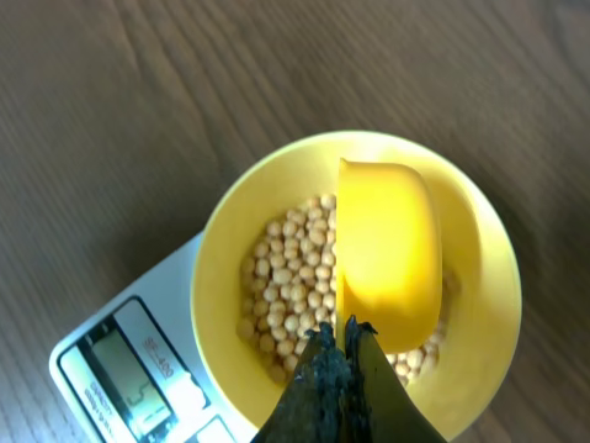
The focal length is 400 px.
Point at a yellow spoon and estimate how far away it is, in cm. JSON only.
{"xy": [389, 270], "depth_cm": 10.1}
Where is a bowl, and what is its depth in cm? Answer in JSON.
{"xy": [293, 175], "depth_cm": 16.6}
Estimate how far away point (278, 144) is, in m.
0.245
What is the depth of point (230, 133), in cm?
24.6
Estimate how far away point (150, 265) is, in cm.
22.8
